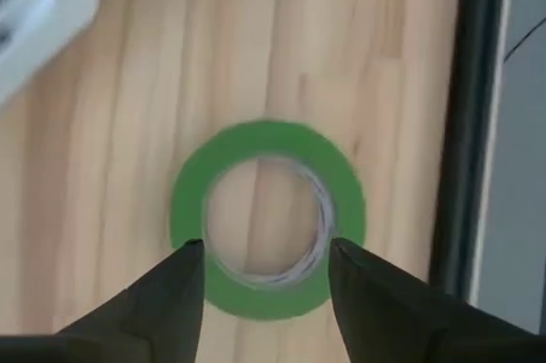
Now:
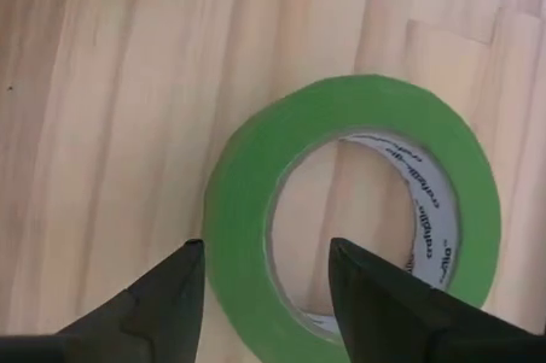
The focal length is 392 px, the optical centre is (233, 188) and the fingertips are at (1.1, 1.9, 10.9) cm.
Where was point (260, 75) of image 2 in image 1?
[200, 124]
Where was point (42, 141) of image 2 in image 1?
[69, 178]
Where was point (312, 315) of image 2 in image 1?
[245, 273]
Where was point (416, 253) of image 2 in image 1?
[318, 229]
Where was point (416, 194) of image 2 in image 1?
[315, 192]
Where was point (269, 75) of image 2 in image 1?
[207, 124]
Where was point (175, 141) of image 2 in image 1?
[149, 171]
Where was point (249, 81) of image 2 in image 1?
[193, 129]
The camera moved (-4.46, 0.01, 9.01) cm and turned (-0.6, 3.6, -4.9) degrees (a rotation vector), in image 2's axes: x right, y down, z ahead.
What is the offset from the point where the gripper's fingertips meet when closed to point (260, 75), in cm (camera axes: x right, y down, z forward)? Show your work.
Same point in image 1: (200, 124)
Lens distortion: small
Without the rotation = (200, 124) rotated by (0.6, -3.6, 4.9) degrees = (181, 116)
Shift in x = 181 - 260 = -79 px
Pixels from centre = 181 - 233 = -52 px
Depth = (focal length · move right - pixels from centre · move ahead) / shift = (392 · (-4.46) - (-52) · 9.01) / (-79) = (-1748.32 - (-468.52)) / (-79) = -1279.8 / (-79) = 16.2 cm
Right of the camera = (x - centre x) · depth / focal length = (260 - 233) · 16.2 / 392 = 1.1 cm
Down from the camera = (y - centre y) · depth / focal length = (75 - 188) · 16.2 / 392 = -4.7 cm
From the fingertips = (right, down, depth) - fingertips = (1.1, -4.7, 16.2) - (1.1, 1.9, 10.9) = (0.0, -6.6, 5.3) cm
Is that point where the fingertips would close? no
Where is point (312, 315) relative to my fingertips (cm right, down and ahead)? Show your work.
Same point in image 1: (245, 273)
Lens distortion: small
Without the rotation = (245, 273) rotated by (0.6, -3.6, 4.9) degrees = (213, 268)
Shift in x = 213 - 312 = -99 px
Pixels from centre = 213 - 233 = -20 px
Depth = (focal length · move right - pixels from centre · move ahead) / shift = (392 · (-4.46) - (-20) · 9.01) / (-99) = (-1748.32 - (-180.2)) / (-99) = -1568.12 / (-99) = 15.8 cm
Right of the camera = (x - centre x) · depth / focal length = (312 - 233) · 15.8 / 392 = 3.2 cm
Down from the camera = (y - centre y) · depth / focal length = (315 - 188) · 15.8 / 392 = 5.1 cm
From the fingertips = (right, down, depth) - fingertips = (3.2, 5.1, 15.8) - (1.1, 1.9, 10.9) = (2.1, 3.2, 4.9) cm
Is that point where the fingertips would close? no
